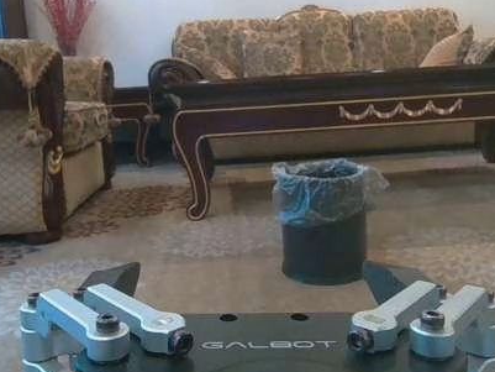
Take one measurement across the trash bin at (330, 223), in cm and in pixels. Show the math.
Physical span: about 33.4 cm
Edges: (328, 161), (333, 283)
Apparent span = sqrt((333 - 328)^2 + (283 - 161)^2) = 122 px
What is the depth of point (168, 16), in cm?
375.8
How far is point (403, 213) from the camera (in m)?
1.745
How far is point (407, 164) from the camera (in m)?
2.646
